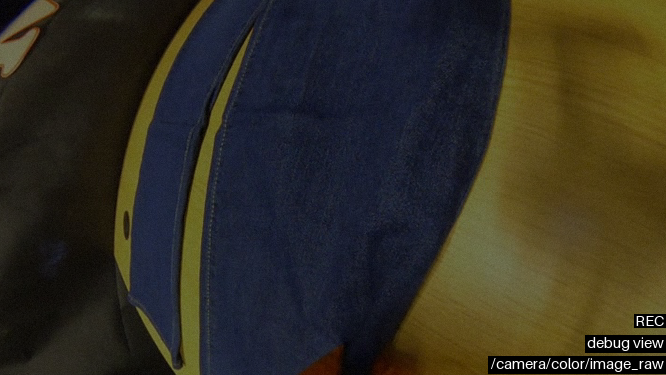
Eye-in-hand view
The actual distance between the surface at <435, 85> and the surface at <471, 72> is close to 1.8 centimeters.
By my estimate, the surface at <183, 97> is 30.8 centimeters from the camera.
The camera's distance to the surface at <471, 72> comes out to 11.4 centimeters.
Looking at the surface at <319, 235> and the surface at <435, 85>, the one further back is the surface at <319, 235>.
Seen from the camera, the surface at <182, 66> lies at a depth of 34.2 centimeters.
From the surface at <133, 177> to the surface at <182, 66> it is 23.2 centimeters.
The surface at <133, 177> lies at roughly 43.7 centimeters from the camera.
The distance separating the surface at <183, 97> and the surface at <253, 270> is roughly 25.8 centimeters.
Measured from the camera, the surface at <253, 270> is 17.6 centimeters away.
